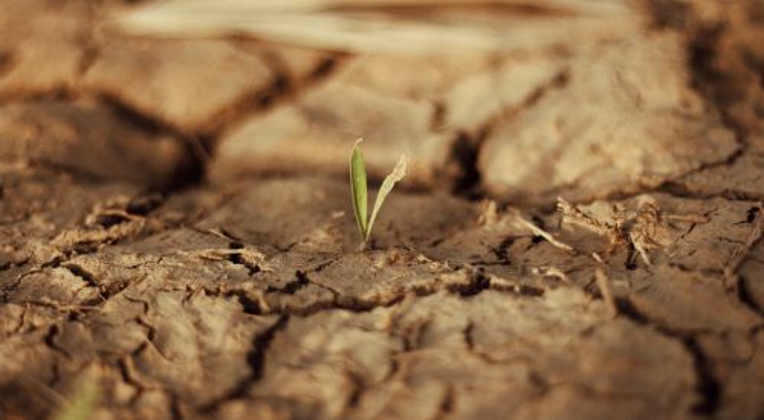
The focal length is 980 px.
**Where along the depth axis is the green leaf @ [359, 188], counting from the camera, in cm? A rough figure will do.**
The depth is 28 cm.

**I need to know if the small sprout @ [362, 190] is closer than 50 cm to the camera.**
yep

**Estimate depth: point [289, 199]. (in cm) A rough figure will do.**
Roughly 32 cm from the viewpoint.

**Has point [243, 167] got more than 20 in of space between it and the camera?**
nope

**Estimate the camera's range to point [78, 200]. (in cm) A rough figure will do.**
I'd say 32 cm.

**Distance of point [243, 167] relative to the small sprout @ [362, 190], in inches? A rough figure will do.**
roughly 4 in

